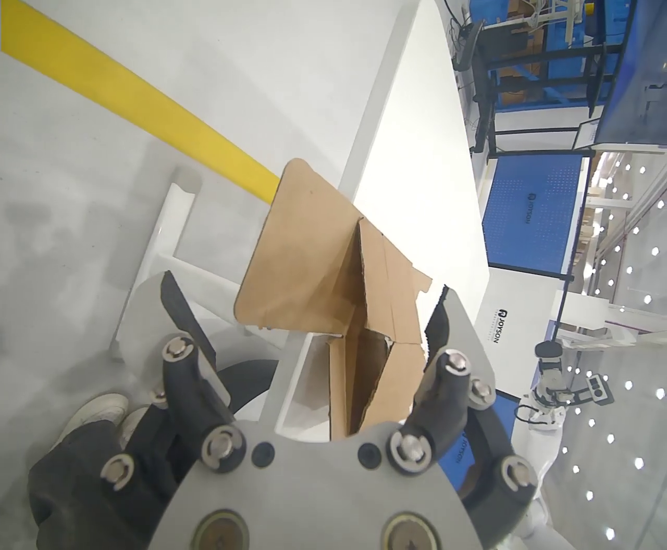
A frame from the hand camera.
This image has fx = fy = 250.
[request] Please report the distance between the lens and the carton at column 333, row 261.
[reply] Around 0.13 meters.
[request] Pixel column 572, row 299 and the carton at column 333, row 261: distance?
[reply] Around 5.30 meters, point to point.
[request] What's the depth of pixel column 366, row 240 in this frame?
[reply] Roughly 0.15 meters from the viewpoint.
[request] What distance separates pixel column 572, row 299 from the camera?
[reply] It's 3.65 meters away.
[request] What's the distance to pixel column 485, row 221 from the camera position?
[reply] Roughly 3.24 meters from the viewpoint.
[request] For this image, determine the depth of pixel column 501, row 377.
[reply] It's roughly 2.74 meters from the lens.
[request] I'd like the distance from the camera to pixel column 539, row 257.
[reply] The depth is 2.77 meters.
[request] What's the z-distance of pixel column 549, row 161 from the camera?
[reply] About 2.91 meters.
